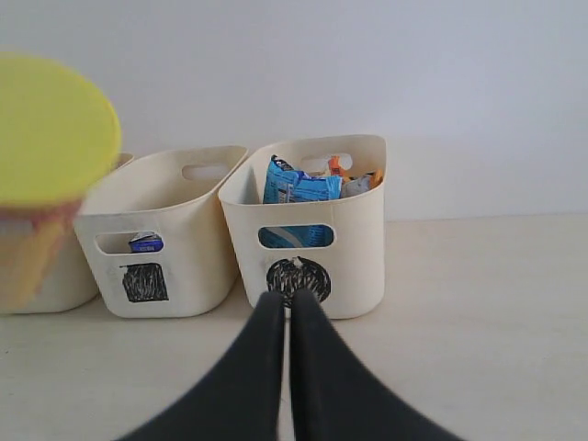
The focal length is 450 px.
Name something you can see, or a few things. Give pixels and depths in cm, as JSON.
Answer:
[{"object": "blue-and-white carton", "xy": [146, 242], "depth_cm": 50.2}, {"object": "orange bag", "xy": [334, 166], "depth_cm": 59.3}, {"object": "circle bin", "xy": [354, 266], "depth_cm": 45.9}, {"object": "square bin", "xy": [165, 230], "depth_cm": 48.3}, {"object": "blue bag", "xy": [298, 186], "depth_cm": 50.5}]

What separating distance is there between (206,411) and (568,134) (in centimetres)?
66.0

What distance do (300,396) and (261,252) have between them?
1.265 feet

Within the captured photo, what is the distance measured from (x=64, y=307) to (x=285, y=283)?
310 millimetres

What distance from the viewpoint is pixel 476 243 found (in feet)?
1.99

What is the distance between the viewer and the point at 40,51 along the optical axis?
2.237 feet

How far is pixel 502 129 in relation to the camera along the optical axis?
0.61m

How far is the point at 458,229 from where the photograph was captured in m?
0.65

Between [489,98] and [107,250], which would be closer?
[107,250]

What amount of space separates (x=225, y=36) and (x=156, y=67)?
11.6 cm

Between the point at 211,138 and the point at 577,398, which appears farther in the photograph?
the point at 211,138

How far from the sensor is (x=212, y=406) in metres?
0.07

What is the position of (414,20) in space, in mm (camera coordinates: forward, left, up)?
(570, -153, 228)

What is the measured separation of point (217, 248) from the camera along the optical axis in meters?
0.53

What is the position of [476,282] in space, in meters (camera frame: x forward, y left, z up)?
(0.522, -0.211, -0.091)

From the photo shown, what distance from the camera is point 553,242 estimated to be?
1.912 feet

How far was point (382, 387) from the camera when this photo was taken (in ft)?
0.25

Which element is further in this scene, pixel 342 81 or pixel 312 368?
pixel 342 81
